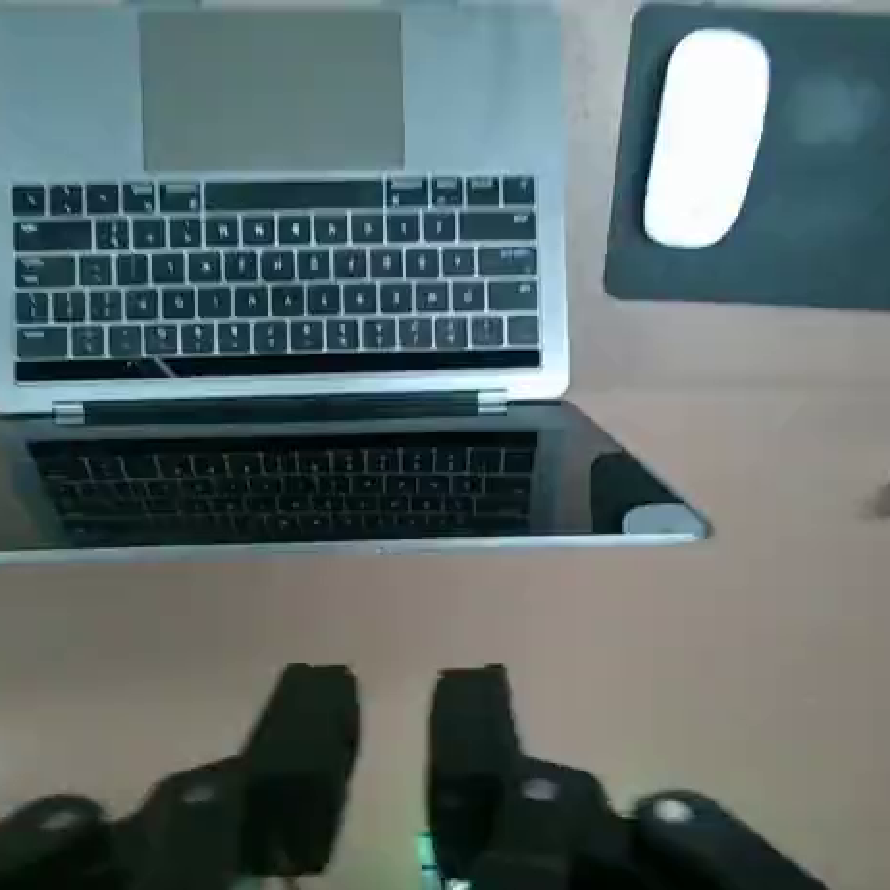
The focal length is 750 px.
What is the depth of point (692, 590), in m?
0.54
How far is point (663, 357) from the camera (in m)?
0.48
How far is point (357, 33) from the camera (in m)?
0.39
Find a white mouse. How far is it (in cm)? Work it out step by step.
Pixel: (717, 81)
Edges: (658, 131), (758, 147)
Span in the image = sqrt((758 - 658)^2 + (147 - 131)^2) = 101 px
Physical span: about 5.8 cm
Depth = focal length * physical span / span in the image = 750 * 5.8 / 101 = 43.1 cm
